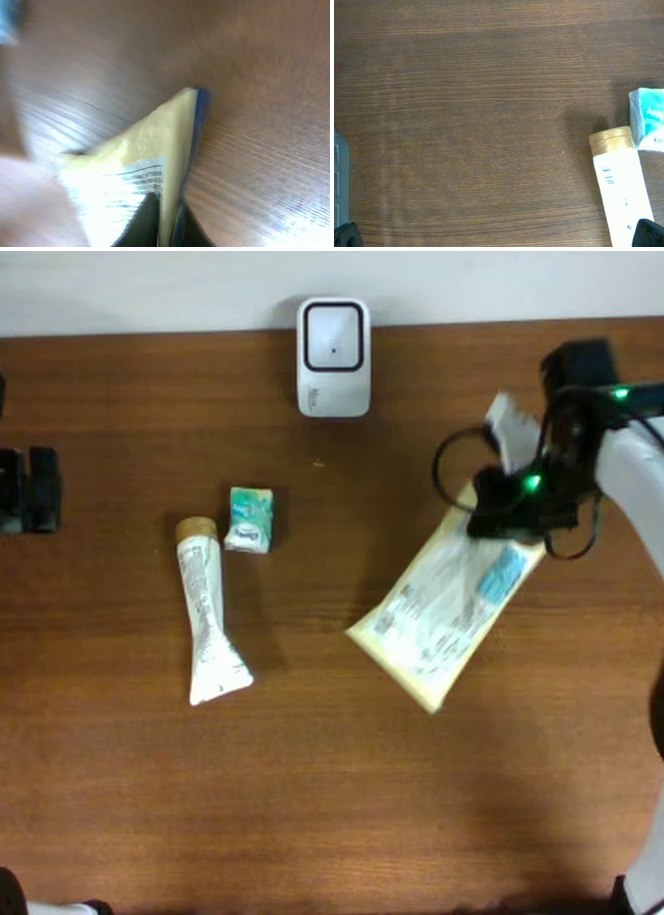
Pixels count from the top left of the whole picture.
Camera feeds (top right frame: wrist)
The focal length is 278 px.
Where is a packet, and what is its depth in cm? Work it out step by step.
Pixel: (656, 119)
Edges: (655, 89), (657, 151)
Span in the image = √((657 − 655)² + (151 − 89)²) = 62 px
True span ≈ 7.5 cm
Distance from the camera = focal length × true span ÷ span in the image = 278 × 7.5 ÷ 62 = 33.6 cm
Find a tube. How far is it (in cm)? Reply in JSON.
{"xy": [622, 207], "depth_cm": 30.3}
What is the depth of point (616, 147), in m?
0.31
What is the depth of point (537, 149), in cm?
35.4
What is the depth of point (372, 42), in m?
0.39
